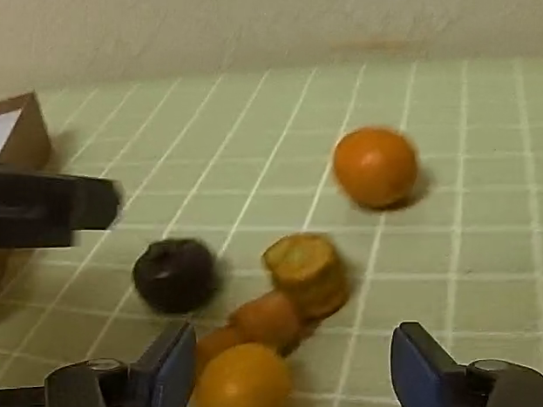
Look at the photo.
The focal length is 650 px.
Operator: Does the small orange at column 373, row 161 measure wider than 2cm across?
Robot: yep
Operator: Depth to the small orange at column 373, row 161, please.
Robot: ~31.3cm
